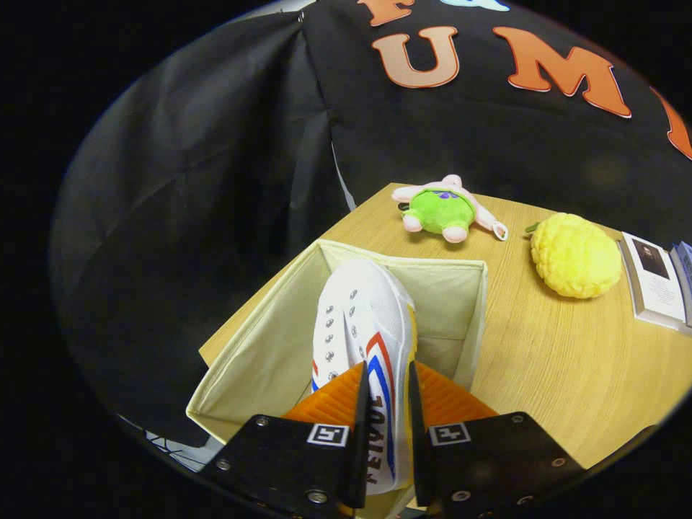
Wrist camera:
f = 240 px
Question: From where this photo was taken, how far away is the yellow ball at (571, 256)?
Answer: 21.9cm.

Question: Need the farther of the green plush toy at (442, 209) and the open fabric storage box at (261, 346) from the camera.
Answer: The green plush toy.

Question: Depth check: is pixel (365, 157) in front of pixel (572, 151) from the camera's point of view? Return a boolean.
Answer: False

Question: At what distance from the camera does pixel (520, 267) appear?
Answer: 33.7cm.

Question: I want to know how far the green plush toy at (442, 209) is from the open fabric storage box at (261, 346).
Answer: 37.8cm.

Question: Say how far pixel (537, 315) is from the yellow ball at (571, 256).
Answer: 11.7cm.

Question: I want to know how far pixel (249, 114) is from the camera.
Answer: 63.6cm.

